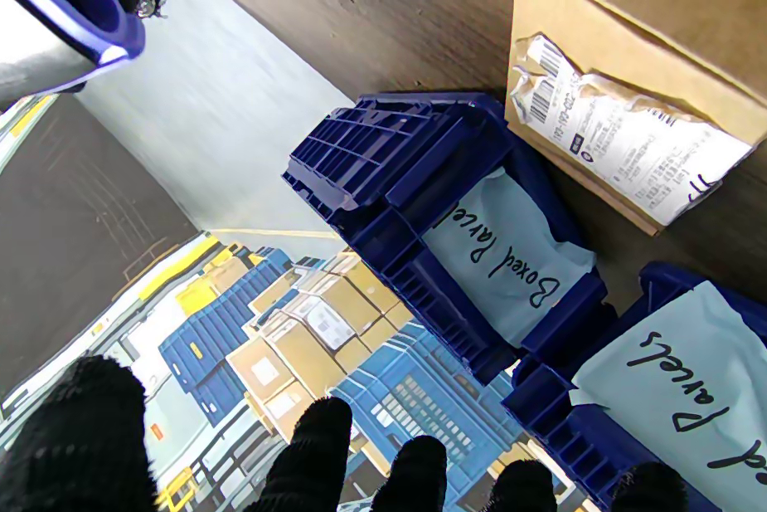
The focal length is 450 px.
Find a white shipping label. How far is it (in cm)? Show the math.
Position in the image: (662, 156)
Endpoints: (520, 83), (712, 188)
Size in the image = √((712 − 520)² + (188 − 83)²) = 219 px
True size ≈ 9.4 cm
Depth = focal length × true size ÷ size in the image = 450 × 9.4 ÷ 219 = 19.3 cm
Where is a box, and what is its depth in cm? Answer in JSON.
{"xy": [714, 65], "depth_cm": 13.6}
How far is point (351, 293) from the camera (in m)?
0.626
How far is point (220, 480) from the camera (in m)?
0.553
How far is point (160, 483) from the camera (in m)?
0.575
